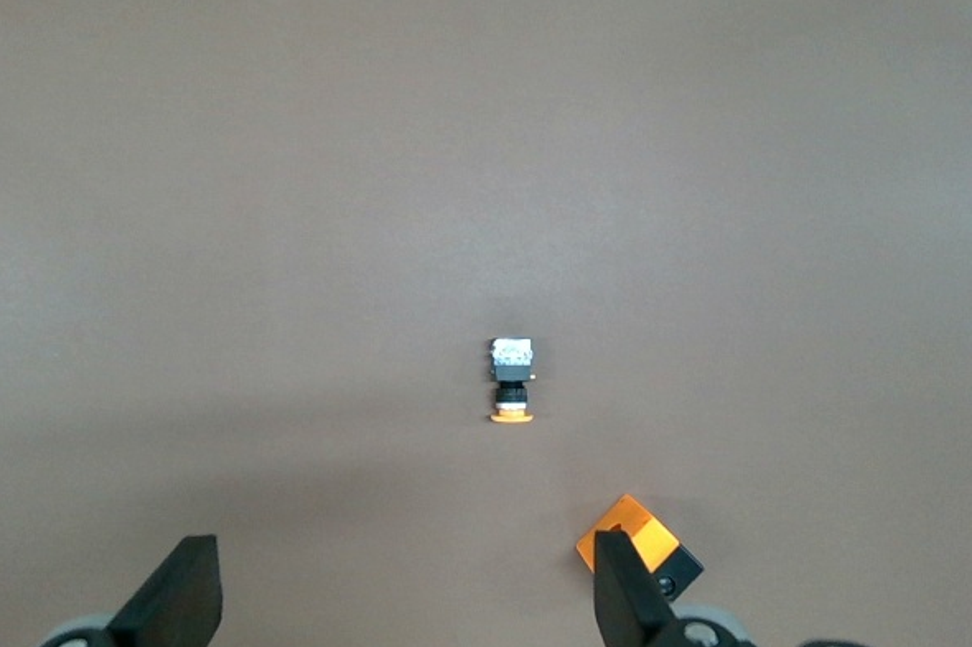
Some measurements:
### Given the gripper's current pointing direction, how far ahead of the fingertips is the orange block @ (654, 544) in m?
0.355m

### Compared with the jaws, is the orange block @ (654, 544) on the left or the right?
right

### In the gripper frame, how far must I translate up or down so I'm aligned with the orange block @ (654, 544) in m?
down: 0.180m

